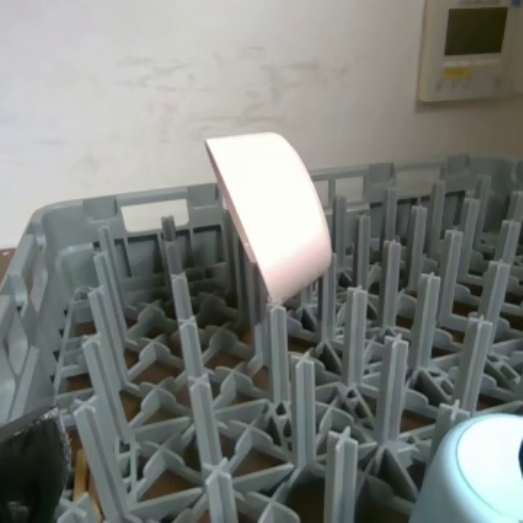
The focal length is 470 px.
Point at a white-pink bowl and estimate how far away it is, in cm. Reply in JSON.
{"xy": [270, 211], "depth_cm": 26.8}
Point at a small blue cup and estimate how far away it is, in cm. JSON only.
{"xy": [481, 465], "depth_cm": 17.1}
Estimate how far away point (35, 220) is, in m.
0.40
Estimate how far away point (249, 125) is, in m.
0.59
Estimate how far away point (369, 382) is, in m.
0.34
